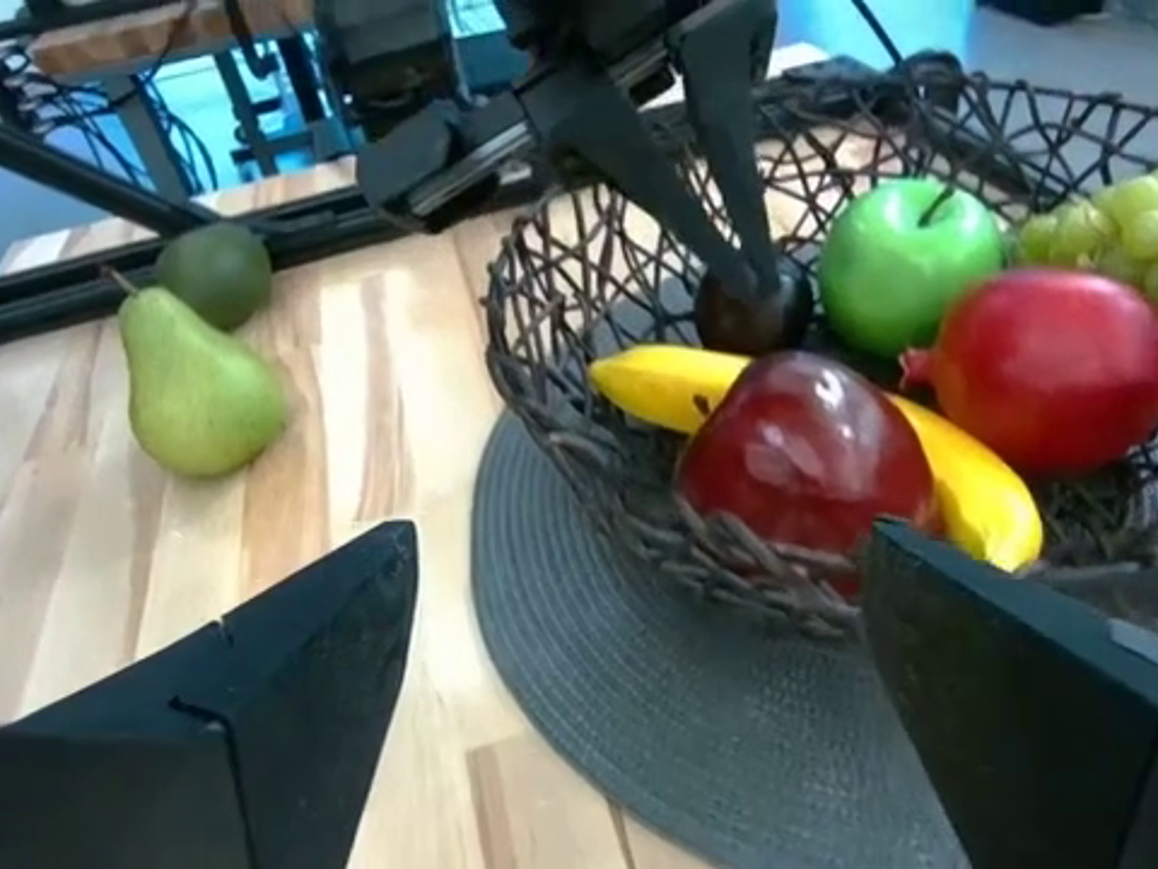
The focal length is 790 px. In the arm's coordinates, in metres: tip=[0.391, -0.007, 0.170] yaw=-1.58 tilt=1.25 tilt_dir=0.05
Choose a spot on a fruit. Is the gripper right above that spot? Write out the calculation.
Fruit: at (1050, 370)
Going straight down, the gripper lands: below the picture
Error right in the picture ≈ 0.136 m
Error up in the picture ≈ 0.148 m
Picture right, in the arm's axes = (cos(yaw), sin(yaw)) = (cos(-1.58), sin(-1.58)) = (-0.009, -1.000)
Picture up, in the arm's axes = (-sin(yaw), cos(yaw)) = (1.000, -0.009)
Move = error right × picture right + error up × picture up = 0.136 × (-0.009, -1.000) + 0.148 × (1.000, -0.009) = (0.147, -0.137) m
Target = tip + move = (0.391, -0.007) + (0.147, -0.137) = (0.538, -0.144) m
Distance to move = √(0.147² + (-0.137)²) = 0.201 m
Lined up (within 0.02 m)? 0.201 ≥ 0.02, so no
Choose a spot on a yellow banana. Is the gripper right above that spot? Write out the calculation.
Yellow banana: at (664, 382)
Going straight down, the gripper lands: below the picture
Error right in the picture ≈ 0.004 m
Error up in the picture ≈ 0.197 m
Picture right, in the arm's axes = (cos(yaw), sin(yaw)) = (cos(-1.58), sin(-1.58)) = (-0.009, -1.000)
Picture up, in the arm's axes = (-sin(yaw), cos(yaw)) = (1.000, -0.009)
Move = error right × picture right + error up × picture up = 0.004 × (-0.009, -1.000) + 0.197 × (1.000, -0.009) = (0.197, -0.006) m
Target = tip + move = (0.391, -0.007) + (0.197, -0.006) = (0.588, -0.013) m
Distance to move = √(0.197² + (-0.006)²) = 0.197 m
Lined up (within 0.02 m)? 0.197 ≥ 0.02, so no
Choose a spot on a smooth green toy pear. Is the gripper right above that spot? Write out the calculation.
Smooth green toy pear: at (208, 394)
Going straight down, the gripper lands: below the picture
Error right in the picture ≈ -0.214 m
Error up in the picture ≈ 0.233 m
Picture right, in the arm's axes = (cos(yaw), sin(yaw)) = (cos(-1.58), sin(-1.58)) = (-0.009, -1.000)
Picture up, in the arm's axes = (-sin(yaw), cos(yaw)) = (1.000, -0.009)
Move = error right × picture right + error up × picture up = -0.214 × (-0.009, -1.000) + 0.233 × (1.000, -0.009) = (0.235, 0.212) m
Target = tip + move = (0.391, -0.007) + (0.235, 0.212) = (0.626, 0.205) m
Distance to move = √(0.235² + 0.212²) = 0.316 m
Lined up (within 0.02 m)? 0.316 ≥ 0.02, so no
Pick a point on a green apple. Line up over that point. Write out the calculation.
Green apple: at (905, 261)
Going straight down, the gripper lands: below the picture
Error right in the picture ≈ 0.113 m
Error up in the picture ≈ 0.233 m
Picture right, in the arm's axes = (cos(yaw), sin(yaw)) = (cos(-1.58), sin(-1.58)) = (-0.009, -1.000)
Picture up, in the arm's axes = (-sin(yaw), cos(yaw)) = (1.000, -0.009)
Move = error right × picture right + error up × picture up = 0.113 × (-0.009, -1.000) + 0.233 × (1.000, -0.009) = (0.232, -0.115) m
Target = tip + move = (0.391, -0.007) + (0.232, -0.115) = (0.623, -0.122) m
Distance to move = √(0.232² + (-0.115)²) = 0.259 m
Already lined up (within 0.02 m)? 0.259 ≥ 0.02, so no
